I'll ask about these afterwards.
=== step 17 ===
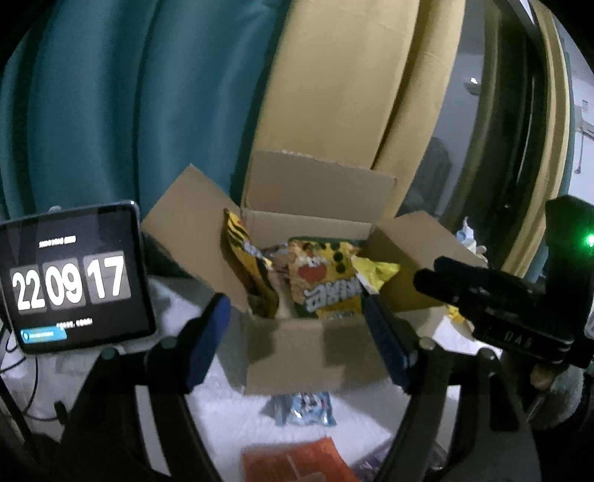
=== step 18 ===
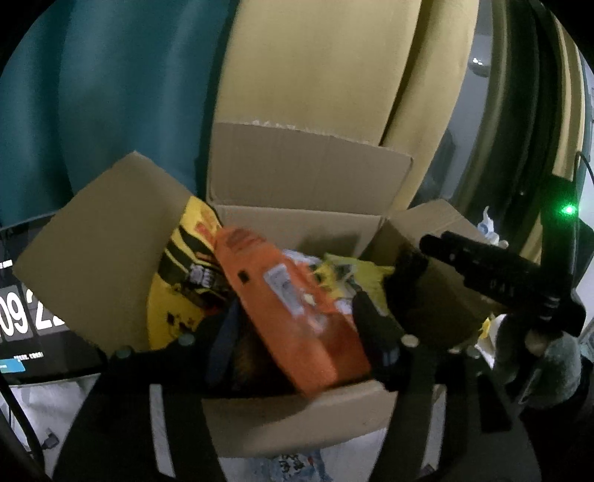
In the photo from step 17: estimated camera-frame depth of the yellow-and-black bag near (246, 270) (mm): 243
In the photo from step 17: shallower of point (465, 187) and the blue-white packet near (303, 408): blue-white packet near (303, 408)
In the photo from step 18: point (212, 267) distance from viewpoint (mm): 159
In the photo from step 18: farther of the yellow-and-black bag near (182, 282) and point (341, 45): point (341, 45)
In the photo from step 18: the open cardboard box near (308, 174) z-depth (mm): 270
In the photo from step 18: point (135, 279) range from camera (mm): 114
